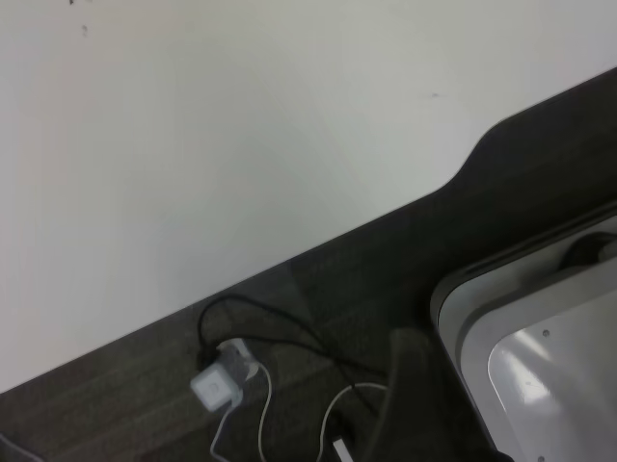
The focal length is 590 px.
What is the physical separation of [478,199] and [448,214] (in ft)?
0.23

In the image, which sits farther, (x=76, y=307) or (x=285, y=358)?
(x=285, y=358)

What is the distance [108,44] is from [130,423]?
113.3 cm

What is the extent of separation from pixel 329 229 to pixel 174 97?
14.8cm

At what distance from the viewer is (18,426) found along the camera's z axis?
1383 mm

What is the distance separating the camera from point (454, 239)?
129.4 cm

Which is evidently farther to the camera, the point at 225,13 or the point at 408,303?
the point at 408,303

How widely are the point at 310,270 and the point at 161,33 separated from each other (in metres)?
0.92

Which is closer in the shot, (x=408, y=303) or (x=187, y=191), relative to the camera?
(x=187, y=191)

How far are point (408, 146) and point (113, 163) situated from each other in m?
0.22

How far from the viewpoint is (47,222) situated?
445mm

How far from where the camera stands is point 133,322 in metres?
0.45

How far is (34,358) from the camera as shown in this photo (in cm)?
45.6

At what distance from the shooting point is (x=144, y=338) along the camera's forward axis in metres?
1.34

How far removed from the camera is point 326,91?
424 mm

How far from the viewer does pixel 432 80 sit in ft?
1.38

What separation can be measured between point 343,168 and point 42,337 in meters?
0.26

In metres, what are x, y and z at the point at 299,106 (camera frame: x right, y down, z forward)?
(-0.011, -0.095, 0.426)

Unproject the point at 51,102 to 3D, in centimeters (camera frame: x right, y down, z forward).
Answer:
(-19.2, -9.9, 43.6)

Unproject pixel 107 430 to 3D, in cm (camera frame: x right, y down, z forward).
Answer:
(-47.8, 44.6, 137.4)

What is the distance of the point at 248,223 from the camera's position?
438 millimetres
